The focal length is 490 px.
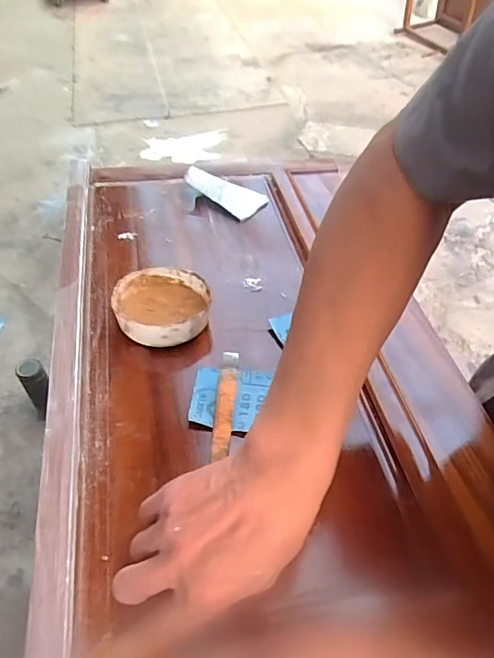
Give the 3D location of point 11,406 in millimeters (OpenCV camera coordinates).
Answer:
(-801, 263, 1707)

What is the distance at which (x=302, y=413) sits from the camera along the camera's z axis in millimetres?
315

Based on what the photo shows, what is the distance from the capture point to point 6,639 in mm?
1186

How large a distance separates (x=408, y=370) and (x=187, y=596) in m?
0.328

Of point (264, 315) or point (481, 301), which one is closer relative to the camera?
point (264, 315)

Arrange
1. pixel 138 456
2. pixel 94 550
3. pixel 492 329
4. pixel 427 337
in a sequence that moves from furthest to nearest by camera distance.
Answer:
pixel 492 329 > pixel 427 337 > pixel 138 456 > pixel 94 550

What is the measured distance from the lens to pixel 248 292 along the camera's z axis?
59.8 centimetres

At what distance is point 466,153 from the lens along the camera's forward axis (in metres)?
0.279

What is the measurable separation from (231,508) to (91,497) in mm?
164

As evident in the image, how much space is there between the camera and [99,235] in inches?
27.09

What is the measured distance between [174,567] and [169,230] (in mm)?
476

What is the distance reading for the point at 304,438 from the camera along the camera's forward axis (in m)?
0.314

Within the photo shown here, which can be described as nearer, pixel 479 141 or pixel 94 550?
pixel 479 141

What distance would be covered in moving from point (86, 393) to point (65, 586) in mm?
185

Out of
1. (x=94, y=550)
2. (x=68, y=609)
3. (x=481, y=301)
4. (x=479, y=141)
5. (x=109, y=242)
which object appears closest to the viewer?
(x=479, y=141)

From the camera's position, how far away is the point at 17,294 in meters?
2.241

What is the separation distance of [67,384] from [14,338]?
1.741m

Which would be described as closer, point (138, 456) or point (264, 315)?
point (138, 456)

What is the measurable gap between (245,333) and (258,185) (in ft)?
1.028

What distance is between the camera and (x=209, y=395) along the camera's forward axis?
0.486 meters

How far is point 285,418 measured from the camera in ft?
1.035

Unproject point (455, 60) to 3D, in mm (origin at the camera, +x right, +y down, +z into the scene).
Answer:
(124, -160, 289)

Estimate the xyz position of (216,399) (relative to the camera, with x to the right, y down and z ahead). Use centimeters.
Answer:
(-2.9, 6.8, 47.7)
